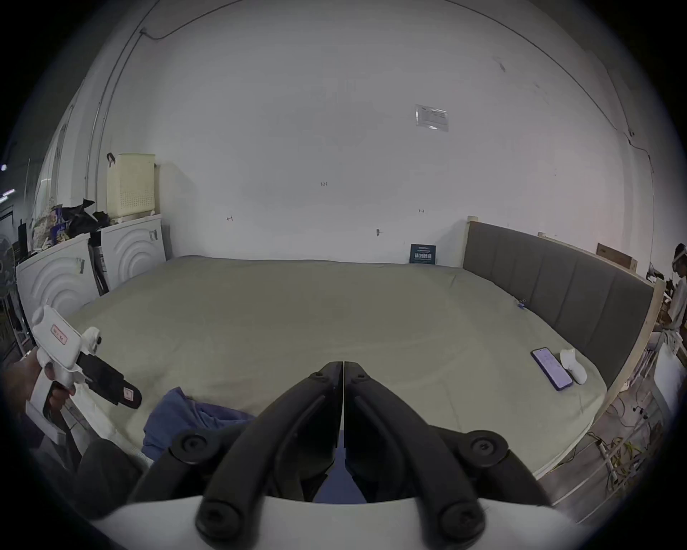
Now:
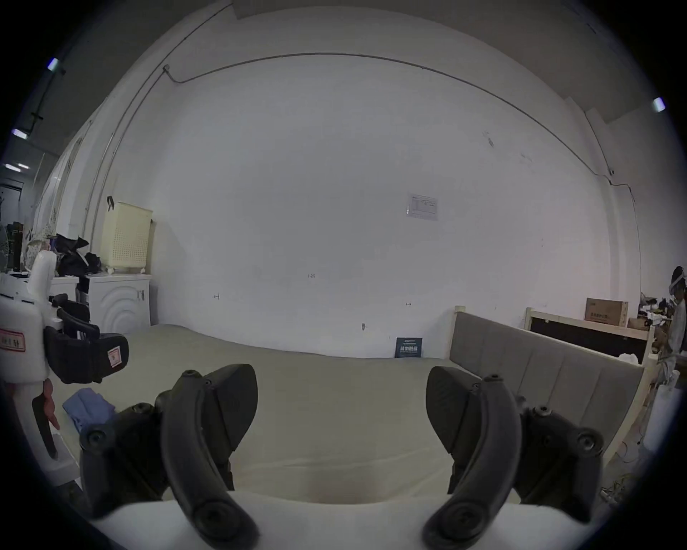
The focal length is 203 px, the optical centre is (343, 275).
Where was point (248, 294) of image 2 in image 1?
[260, 209]
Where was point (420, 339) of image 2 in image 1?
[433, 247]
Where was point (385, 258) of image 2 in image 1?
[396, 165]
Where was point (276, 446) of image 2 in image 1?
[298, 334]
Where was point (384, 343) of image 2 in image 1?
[399, 248]
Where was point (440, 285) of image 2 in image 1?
[452, 195]
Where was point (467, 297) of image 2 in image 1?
[479, 210]
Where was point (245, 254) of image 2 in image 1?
[255, 171]
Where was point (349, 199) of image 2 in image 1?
[356, 109]
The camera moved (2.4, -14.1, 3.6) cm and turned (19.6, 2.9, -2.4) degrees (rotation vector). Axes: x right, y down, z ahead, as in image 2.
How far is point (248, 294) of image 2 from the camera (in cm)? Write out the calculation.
In image 1: (260, 209)
Lens distortion: too large to triangulate
Estimated depth ≈ 118.8 cm
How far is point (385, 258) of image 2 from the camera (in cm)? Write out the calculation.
In image 1: (396, 165)
Lens distortion: too large to triangulate
Estimated depth ≈ 121.9 cm
